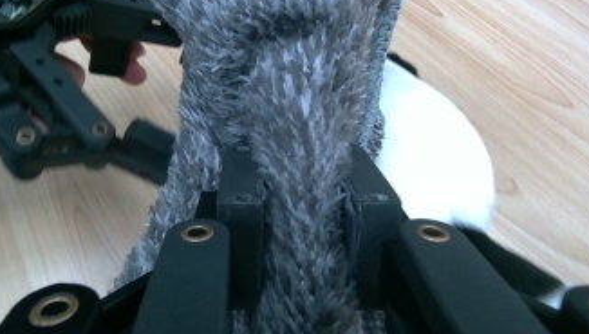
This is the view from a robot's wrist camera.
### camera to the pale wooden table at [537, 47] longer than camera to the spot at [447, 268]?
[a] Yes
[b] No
[a]

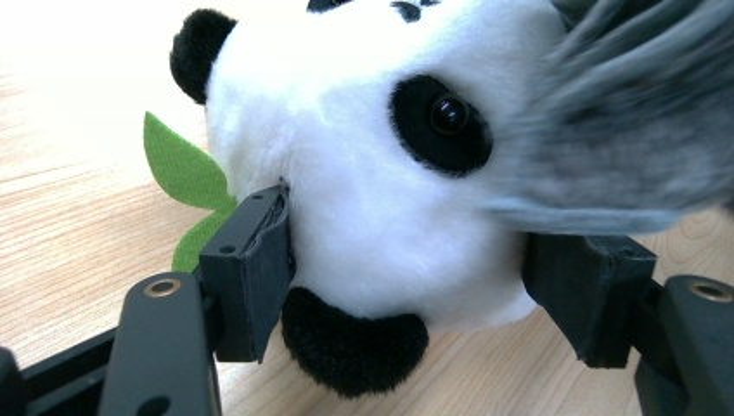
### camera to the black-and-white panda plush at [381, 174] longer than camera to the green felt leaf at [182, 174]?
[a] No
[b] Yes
[a]

